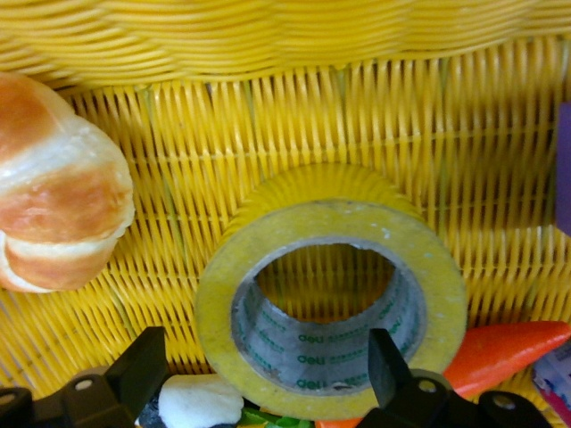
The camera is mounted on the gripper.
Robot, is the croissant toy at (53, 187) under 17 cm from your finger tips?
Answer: Yes
